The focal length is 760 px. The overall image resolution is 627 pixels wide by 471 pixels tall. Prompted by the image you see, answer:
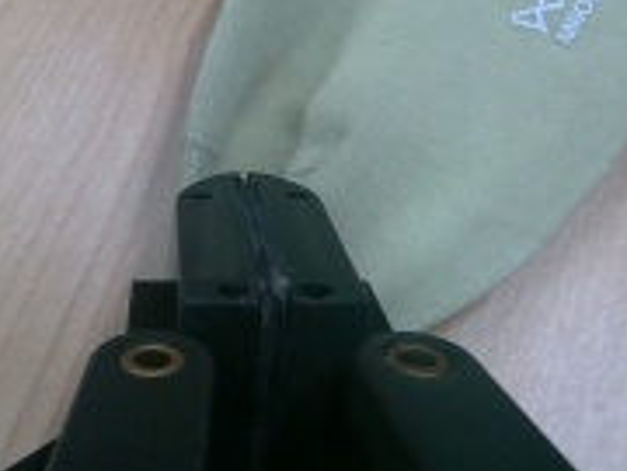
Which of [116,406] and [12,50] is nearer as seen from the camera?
[116,406]

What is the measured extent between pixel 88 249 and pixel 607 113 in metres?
0.083

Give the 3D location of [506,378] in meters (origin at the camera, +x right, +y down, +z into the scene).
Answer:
(0.026, 0.020, 0.113)

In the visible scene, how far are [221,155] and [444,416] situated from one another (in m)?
0.057

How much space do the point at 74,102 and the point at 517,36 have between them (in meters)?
0.072

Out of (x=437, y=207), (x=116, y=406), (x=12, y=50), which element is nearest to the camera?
(x=116, y=406)

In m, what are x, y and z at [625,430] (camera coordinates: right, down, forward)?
(0.041, 0.026, 0.111)

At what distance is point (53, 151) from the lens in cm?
12.2

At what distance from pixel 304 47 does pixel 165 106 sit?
0.026 meters

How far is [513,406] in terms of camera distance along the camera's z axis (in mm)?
69

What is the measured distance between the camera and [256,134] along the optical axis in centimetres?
11.3

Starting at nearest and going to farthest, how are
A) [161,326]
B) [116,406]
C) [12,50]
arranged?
[116,406] < [161,326] < [12,50]

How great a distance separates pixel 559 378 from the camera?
113 mm

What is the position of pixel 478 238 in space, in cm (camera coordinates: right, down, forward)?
(2.1, 0.0, 10.4)

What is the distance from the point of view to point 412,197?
0.105 metres

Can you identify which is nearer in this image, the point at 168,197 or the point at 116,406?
the point at 116,406

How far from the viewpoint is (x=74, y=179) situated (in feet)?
0.395

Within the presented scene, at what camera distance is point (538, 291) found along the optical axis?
117mm

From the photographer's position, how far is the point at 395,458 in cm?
6.4

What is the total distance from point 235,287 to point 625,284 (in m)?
0.068

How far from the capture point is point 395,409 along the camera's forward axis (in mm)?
67

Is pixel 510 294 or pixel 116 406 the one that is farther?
pixel 510 294

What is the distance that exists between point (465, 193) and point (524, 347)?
25 mm
